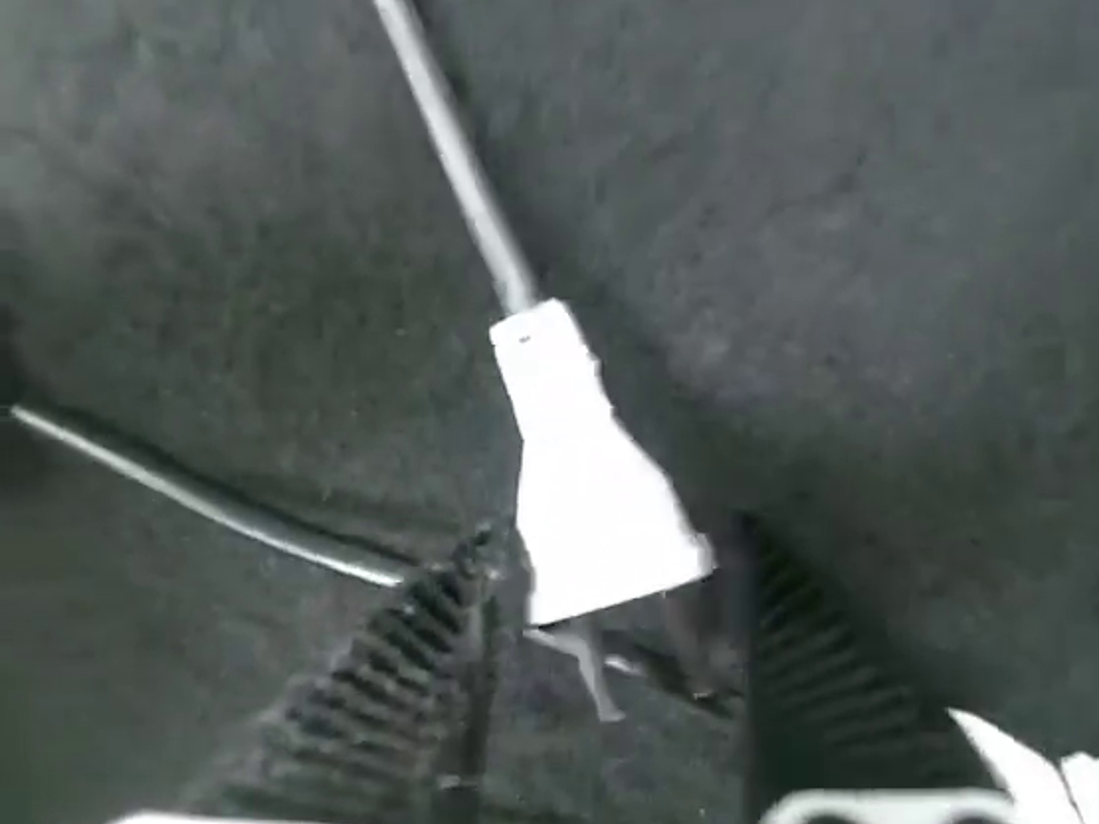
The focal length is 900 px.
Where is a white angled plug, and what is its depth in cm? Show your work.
Location: (604, 527)
Edges: (538, 306), (625, 600)
Size in pixels = sqrt((625 - 538)^2 + (600 - 306)^2) = 307 px
Real size ≈ 4.2 cm
Distance = focal length * real size / size in pixels = 900 * 4.2 / 307 = 12.3 cm
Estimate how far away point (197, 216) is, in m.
0.123
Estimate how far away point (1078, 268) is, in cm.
12.1
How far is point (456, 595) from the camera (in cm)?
11.4
